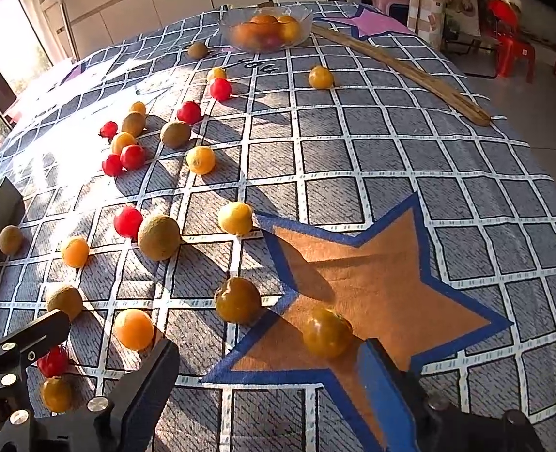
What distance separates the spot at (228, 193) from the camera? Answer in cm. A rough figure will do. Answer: 20 cm
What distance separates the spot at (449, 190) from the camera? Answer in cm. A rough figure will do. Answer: 18 cm
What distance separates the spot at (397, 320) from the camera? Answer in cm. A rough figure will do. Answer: 14 cm
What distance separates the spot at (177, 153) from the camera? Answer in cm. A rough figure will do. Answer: 23 cm
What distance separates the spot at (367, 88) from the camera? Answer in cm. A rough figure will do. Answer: 27 cm
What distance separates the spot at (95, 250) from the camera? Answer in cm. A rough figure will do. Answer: 18 cm
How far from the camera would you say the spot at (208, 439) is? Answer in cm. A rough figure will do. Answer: 11 cm
